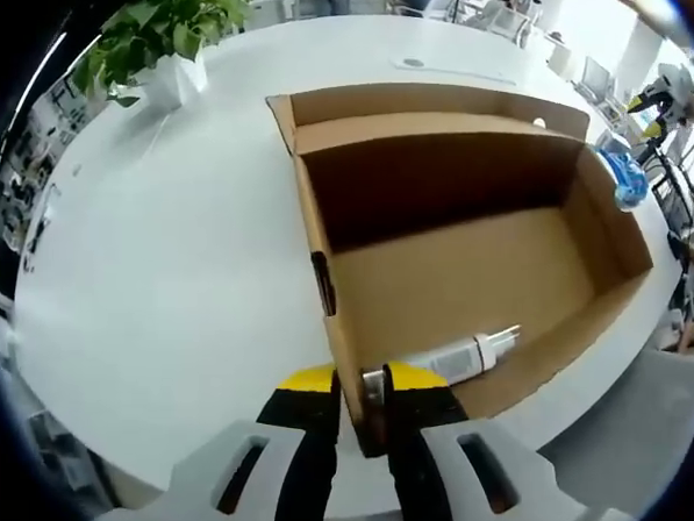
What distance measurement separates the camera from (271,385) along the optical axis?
0.16 meters

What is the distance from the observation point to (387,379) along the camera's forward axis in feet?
0.30

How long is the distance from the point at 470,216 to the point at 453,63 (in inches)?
16.74

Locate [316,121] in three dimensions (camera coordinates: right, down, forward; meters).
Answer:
(-0.037, -0.157, 0.245)

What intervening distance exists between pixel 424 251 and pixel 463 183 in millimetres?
66

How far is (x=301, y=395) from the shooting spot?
8.0cm

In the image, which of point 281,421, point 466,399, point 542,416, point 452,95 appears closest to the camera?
point 281,421

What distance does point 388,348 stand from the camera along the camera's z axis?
0.546 feet

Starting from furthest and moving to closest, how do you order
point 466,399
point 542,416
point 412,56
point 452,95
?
point 412,56 → point 452,95 → point 542,416 → point 466,399

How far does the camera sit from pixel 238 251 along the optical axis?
0.678ft

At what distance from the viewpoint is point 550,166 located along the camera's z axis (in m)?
0.17

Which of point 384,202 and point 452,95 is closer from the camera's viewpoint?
point 384,202

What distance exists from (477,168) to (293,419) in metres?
0.20

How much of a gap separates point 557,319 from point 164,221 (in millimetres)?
428

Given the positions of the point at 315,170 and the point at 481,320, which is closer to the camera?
the point at 315,170

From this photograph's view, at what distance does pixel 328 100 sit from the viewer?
232mm

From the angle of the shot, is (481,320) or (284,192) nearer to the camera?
(481,320)

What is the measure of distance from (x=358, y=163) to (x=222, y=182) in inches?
6.99

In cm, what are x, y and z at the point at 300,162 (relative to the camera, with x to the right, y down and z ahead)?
(-2.7, -5.5, 12.9)

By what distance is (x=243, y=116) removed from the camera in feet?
0.95

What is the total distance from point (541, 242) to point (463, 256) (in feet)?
0.33

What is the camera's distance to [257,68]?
368mm

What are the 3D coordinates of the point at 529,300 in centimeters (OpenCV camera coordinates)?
(16.1, 3.7, 17.2)
